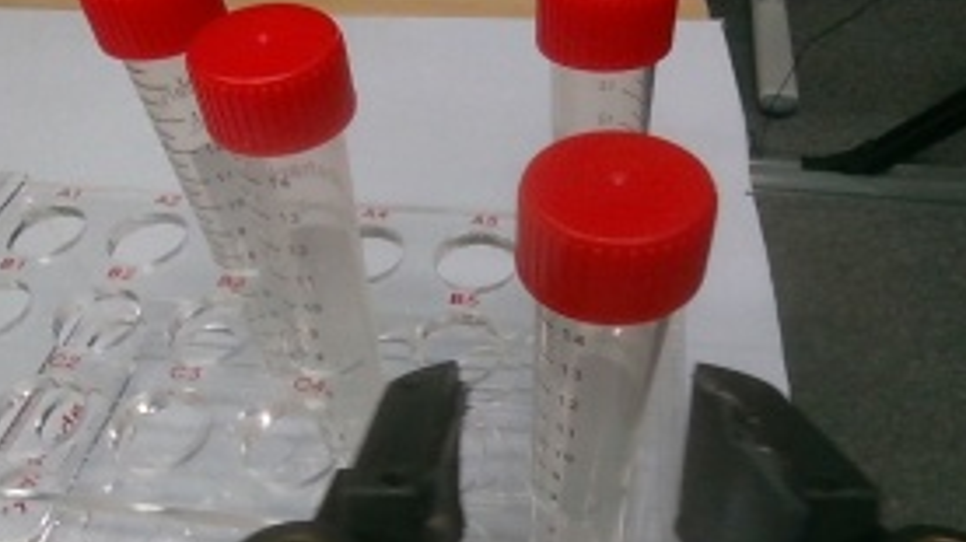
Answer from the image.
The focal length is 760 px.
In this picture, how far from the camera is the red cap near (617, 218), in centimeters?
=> The red cap near (617, 218) sits about 7.6 centimeters away.
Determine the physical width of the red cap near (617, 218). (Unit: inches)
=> About 0.8 inches across.
